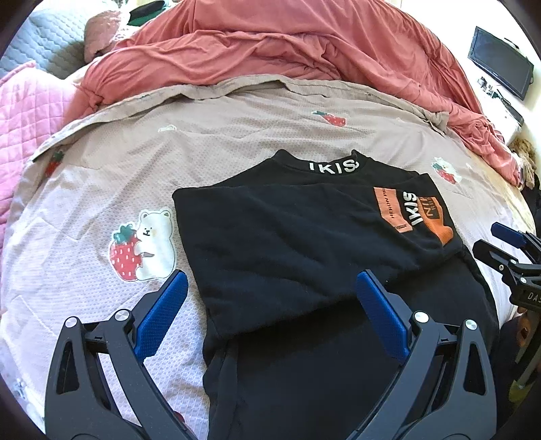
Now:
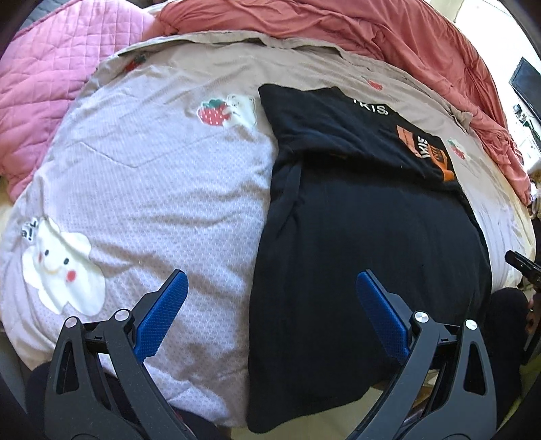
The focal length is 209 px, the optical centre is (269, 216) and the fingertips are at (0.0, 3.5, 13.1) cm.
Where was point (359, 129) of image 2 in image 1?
[320, 240]
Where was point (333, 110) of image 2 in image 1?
[276, 217]
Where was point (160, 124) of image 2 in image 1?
[76, 276]
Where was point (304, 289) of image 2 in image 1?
out of view
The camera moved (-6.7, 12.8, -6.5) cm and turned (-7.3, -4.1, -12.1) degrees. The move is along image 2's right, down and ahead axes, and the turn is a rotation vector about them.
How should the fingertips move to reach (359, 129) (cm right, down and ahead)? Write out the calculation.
In image 1: (320, 240)
Lens distortion: too large to triangulate
Depth ≈ 25.0 cm
Right of the camera ≈ 12.3 cm
Down from the camera ≈ -11.8 cm
From the fingertips = (right, down, depth) − fingertips = (12.3, -11.8, 25.0) − (0.0, 3.5, 13.1) = (12.3, -15.3, 11.9) cm
Between the fingers? no
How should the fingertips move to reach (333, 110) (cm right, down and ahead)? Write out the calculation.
In image 1: (276, 217)
Lens distortion: too large to triangulate
Depth ≈ 25.8 cm
Right of the camera ≈ 9.0 cm
Down from the camera ≈ -14.8 cm
From the fingertips = (right, down, depth) − fingertips = (9.0, -14.8, 25.8) − (0.0, 3.5, 13.1) = (9.0, -18.3, 12.7) cm
Between the fingers? no
